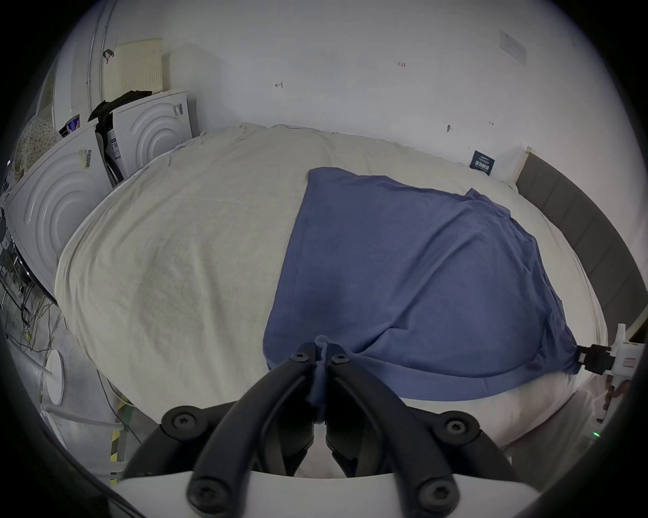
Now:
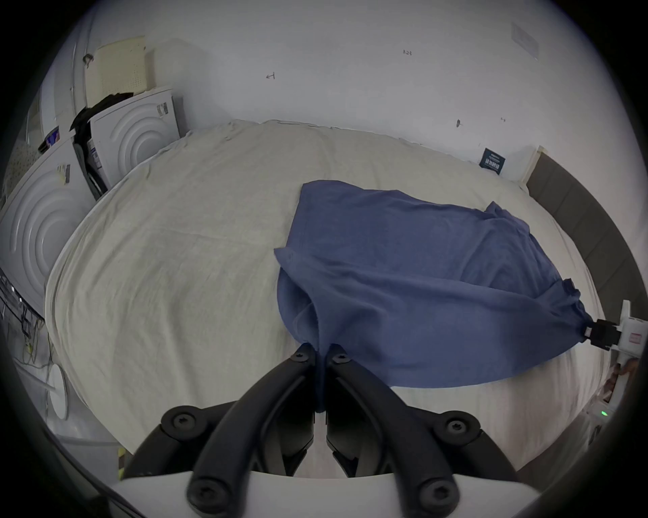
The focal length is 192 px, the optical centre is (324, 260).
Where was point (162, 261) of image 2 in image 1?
[193, 218]
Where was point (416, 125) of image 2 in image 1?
[409, 130]
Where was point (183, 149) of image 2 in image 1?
[200, 145]
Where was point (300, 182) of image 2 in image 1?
[307, 169]
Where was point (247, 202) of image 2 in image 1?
[265, 181]
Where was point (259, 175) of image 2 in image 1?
[273, 164]
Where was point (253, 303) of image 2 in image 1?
[272, 240]
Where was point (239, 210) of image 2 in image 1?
[259, 186]
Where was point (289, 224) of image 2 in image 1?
[299, 195]
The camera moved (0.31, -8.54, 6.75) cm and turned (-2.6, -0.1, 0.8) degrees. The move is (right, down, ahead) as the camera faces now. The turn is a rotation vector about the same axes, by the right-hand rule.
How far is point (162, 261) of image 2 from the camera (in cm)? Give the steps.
Match in image 1: (193, 218)
Lens distortion: too large to triangulate
Estimated depth ~ 21.4 cm
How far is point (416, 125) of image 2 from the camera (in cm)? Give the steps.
Match in image 1: (409, 130)
Lens distortion: too large to triangulate
Estimated depth ~ 74.1 cm
